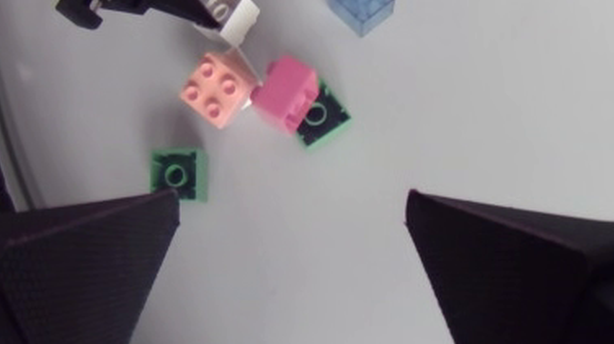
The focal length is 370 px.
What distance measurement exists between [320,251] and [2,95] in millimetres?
317

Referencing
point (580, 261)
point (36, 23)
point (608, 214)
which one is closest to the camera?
point (580, 261)

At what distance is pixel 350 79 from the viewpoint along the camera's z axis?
234 mm

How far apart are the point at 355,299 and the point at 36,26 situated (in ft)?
1.20

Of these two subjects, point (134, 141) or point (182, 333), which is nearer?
point (182, 333)

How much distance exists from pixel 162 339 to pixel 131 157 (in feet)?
0.42

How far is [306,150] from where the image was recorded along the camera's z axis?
22.9cm

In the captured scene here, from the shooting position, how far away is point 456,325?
0.08 m

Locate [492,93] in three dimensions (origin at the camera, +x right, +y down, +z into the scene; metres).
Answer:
(0.125, -0.048, 0.224)

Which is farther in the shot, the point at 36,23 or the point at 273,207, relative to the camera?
the point at 36,23

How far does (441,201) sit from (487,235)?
0.02 metres

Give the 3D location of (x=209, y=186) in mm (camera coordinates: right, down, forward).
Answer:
(-61, 10, 231)

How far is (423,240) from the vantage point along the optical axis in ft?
0.32

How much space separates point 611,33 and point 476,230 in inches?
11.55

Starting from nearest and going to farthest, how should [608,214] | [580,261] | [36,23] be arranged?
[580,261] → [608,214] → [36,23]

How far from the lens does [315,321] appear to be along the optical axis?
21.2 centimetres

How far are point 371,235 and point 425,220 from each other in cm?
12.5

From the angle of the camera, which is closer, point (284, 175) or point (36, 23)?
point (284, 175)

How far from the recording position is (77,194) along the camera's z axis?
0.24 m

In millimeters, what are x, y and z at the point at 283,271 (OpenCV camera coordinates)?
(-14, 60, 218)

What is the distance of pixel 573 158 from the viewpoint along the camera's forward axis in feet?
0.69

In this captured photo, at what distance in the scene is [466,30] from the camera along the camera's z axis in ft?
0.76

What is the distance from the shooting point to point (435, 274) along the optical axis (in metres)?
0.09
